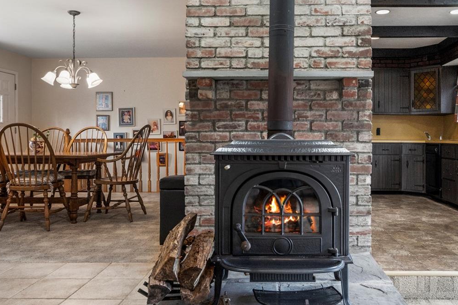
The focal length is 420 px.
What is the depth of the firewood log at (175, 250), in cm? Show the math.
Edges: (185, 215), (163, 281)
Real span ≈ 32.9 cm
Apparent span = √((185 − 163)² + (281 − 215)²) = 70 px
Distance from the camera = focal length × real span ÷ apparent span = 420 × 32.9 ÷ 70 = 197.4 cm
